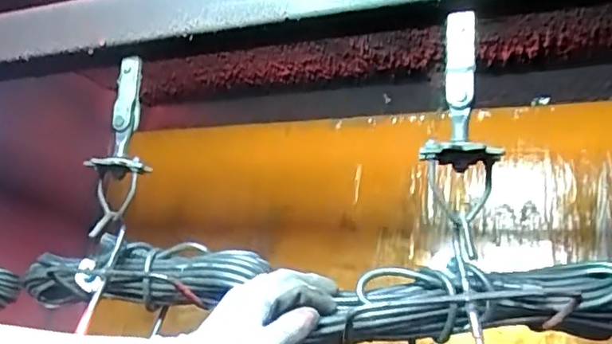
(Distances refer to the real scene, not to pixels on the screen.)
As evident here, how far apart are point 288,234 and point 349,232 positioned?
178mm

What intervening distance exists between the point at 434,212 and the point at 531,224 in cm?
19.8

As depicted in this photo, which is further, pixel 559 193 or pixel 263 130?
pixel 263 130

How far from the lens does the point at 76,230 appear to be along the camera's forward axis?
1543 mm

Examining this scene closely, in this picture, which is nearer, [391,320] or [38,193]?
[391,320]

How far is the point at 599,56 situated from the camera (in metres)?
1.247

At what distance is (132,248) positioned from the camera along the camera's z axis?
28.72 inches

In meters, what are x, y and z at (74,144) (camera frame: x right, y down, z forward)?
(-0.628, -0.075, 1.603)

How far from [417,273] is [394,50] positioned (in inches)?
33.72

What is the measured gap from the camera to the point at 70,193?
155.8 cm

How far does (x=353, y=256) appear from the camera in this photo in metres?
1.403

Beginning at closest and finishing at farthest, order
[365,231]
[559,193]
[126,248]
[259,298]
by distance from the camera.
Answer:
1. [259,298]
2. [126,248]
3. [559,193]
4. [365,231]

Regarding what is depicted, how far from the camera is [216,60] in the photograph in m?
1.504

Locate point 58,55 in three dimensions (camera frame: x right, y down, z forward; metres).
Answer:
(-0.313, -0.148, 0.747)

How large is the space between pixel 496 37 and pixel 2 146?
119.9 cm

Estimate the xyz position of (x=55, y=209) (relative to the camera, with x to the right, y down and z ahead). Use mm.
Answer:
(-648, 98, 1527)

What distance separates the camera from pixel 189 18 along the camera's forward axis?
688 mm

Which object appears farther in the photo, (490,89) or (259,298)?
(490,89)

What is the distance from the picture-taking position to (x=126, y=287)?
2.372ft

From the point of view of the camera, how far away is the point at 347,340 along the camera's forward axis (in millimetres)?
557

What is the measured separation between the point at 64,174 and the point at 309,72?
70.0 centimetres

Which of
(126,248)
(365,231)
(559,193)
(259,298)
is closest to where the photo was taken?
(259,298)

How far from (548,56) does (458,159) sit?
857 mm
